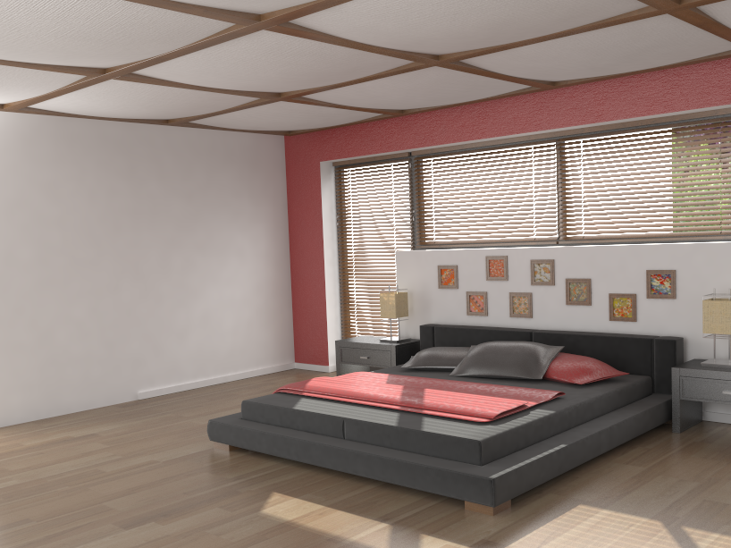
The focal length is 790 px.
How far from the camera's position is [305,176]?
26.3ft

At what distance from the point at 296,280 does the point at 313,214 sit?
0.72 metres

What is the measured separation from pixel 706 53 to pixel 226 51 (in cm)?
293

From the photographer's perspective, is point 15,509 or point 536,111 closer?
point 15,509

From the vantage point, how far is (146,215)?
6935 millimetres

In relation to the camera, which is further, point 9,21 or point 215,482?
point 215,482

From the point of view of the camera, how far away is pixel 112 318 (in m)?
6.67

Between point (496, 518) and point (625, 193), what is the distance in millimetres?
3201

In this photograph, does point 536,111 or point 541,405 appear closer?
point 541,405

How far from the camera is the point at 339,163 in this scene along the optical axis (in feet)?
25.9

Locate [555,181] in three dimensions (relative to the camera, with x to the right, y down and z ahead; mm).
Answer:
(1502, -728, 6387)

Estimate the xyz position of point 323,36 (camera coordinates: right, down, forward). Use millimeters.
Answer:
(-213, -1207, 4065)

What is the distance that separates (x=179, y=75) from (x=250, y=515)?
8.62 feet

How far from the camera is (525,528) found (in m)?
3.56

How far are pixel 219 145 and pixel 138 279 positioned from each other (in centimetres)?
156

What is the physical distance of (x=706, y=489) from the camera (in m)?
4.02

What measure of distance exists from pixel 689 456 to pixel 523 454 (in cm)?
118

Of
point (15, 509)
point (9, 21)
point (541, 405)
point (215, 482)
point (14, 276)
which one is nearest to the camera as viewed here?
point (9, 21)

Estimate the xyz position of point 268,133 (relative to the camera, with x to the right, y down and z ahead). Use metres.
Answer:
(-0.93, -1.33, 7.56)

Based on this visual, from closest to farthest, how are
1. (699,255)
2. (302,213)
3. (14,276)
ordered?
(699,255)
(14,276)
(302,213)

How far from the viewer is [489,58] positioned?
4836 mm

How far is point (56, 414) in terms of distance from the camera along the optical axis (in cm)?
629

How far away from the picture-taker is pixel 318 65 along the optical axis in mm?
4611
